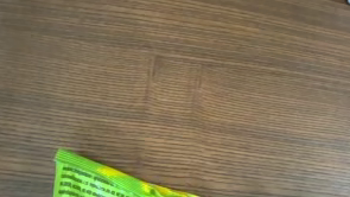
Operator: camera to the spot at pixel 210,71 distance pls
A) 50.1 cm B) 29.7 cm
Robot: B
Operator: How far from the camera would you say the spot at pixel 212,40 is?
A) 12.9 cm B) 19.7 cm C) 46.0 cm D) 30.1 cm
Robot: D
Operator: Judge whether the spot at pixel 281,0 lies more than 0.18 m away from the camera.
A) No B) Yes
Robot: B
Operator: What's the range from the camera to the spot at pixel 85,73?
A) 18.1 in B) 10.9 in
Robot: B
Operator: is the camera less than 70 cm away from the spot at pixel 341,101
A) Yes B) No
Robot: A
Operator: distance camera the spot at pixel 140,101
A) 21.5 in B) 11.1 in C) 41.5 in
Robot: B
